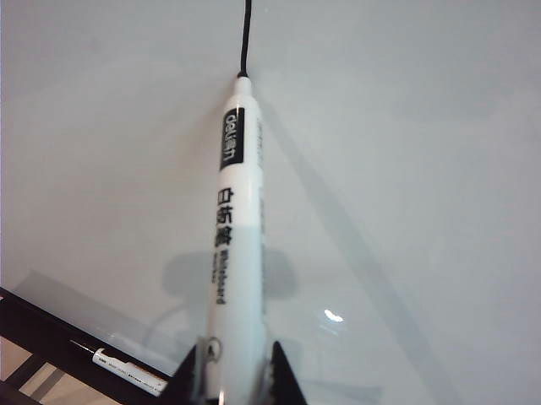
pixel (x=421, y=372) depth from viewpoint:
223 millimetres
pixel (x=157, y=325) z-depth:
315 millimetres
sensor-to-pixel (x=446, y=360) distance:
210 millimetres
